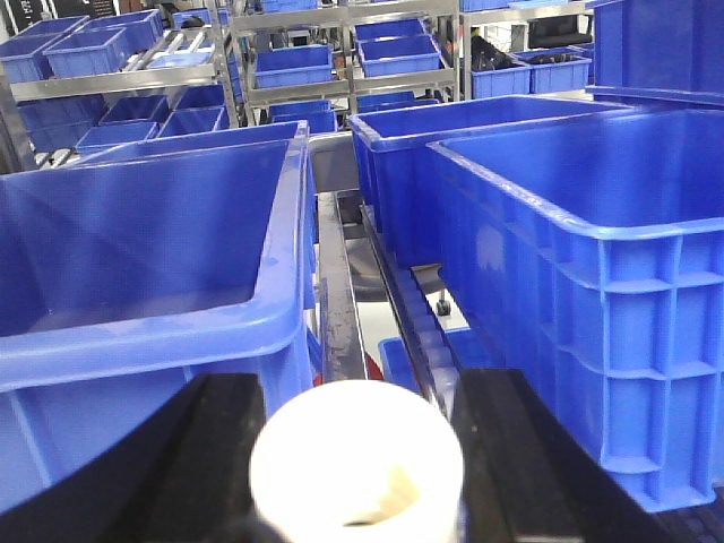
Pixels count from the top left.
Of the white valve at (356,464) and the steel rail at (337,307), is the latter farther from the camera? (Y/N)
Y.
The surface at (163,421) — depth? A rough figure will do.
0.09 m.
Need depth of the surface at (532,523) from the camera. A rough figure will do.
0.07 m.
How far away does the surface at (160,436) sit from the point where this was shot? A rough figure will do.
0.09 m.
